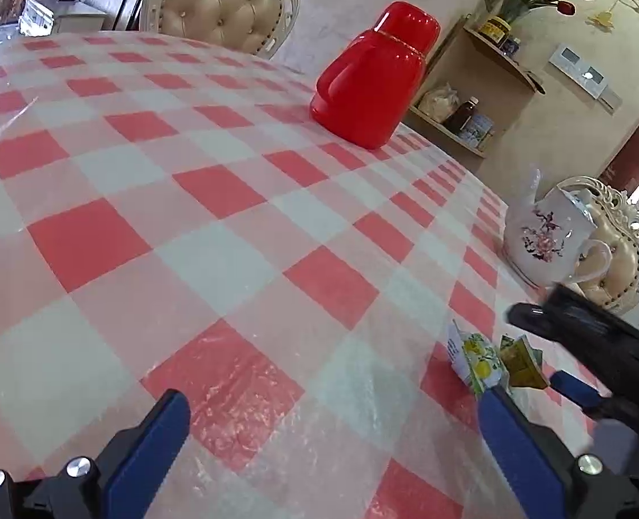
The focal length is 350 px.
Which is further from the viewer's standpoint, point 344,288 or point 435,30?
point 435,30

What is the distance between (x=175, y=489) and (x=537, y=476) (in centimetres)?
11.9

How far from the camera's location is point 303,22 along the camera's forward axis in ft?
3.81

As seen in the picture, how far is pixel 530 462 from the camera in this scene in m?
0.07

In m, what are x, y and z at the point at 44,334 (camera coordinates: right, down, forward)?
(-0.118, 0.028, 0.114)

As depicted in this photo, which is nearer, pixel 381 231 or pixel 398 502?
pixel 398 502

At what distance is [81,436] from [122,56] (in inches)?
20.17

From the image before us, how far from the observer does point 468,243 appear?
438 millimetres

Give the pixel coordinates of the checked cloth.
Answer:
(222, 260)

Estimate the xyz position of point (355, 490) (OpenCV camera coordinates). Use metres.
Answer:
(0.015, 0.102, 0.132)

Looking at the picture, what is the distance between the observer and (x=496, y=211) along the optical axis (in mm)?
685

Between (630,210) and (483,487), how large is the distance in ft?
4.46

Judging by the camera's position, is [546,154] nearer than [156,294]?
No

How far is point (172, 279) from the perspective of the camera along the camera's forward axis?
17.4 centimetres

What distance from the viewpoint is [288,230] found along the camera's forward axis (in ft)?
0.84

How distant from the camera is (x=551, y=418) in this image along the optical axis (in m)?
0.24

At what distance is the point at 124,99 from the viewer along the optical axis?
0.973 ft

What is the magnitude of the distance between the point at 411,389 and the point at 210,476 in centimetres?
13.0
